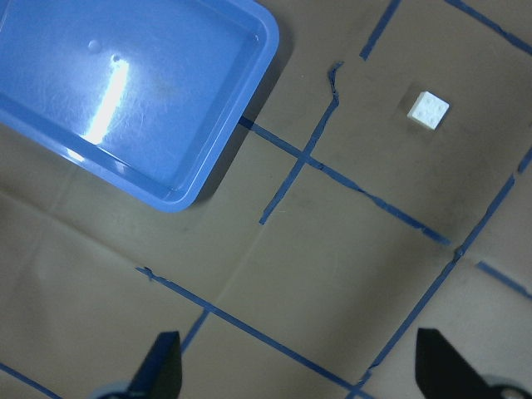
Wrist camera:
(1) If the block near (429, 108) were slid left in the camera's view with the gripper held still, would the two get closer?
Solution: yes
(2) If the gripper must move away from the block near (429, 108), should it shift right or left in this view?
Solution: left
